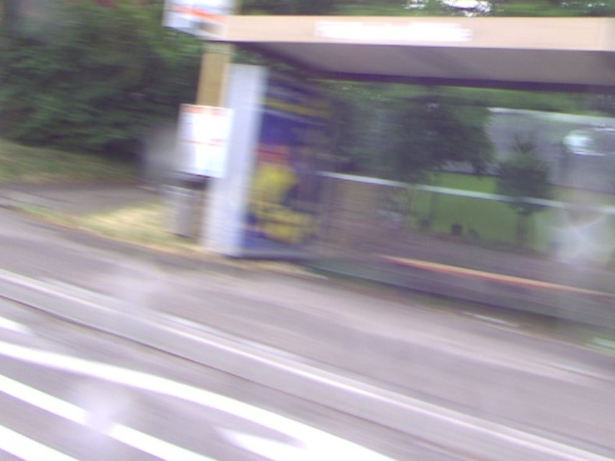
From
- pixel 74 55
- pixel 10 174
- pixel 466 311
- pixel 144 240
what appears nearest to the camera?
pixel 466 311

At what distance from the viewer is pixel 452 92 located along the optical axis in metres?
8.97

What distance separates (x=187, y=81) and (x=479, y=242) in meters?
11.5

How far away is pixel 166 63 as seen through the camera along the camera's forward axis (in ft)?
61.1

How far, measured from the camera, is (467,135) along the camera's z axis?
917 centimetres

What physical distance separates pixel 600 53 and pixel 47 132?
1471 cm

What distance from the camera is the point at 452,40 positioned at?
6529mm

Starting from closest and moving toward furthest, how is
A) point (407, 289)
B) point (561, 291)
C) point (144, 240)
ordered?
point (561, 291)
point (407, 289)
point (144, 240)

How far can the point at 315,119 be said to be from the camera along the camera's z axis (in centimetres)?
924

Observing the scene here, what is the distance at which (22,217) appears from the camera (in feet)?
38.6

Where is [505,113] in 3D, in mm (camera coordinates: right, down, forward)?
(2300, -1295, 9257)

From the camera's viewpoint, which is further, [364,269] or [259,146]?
[364,269]

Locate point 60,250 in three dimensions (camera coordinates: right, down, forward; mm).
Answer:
(-2549, 182, 9151)

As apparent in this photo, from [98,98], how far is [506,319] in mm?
12154

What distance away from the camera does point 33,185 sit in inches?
625

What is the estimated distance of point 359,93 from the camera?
10410mm

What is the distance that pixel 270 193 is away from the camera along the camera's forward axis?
8813 mm

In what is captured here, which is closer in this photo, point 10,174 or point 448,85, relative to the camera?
point 448,85

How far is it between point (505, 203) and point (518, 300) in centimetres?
114

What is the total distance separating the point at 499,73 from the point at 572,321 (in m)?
2.43

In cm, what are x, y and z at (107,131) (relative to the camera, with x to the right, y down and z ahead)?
(-420, -207, 1828)

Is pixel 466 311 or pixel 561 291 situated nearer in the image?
pixel 561 291

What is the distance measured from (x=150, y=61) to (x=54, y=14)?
2.21 metres
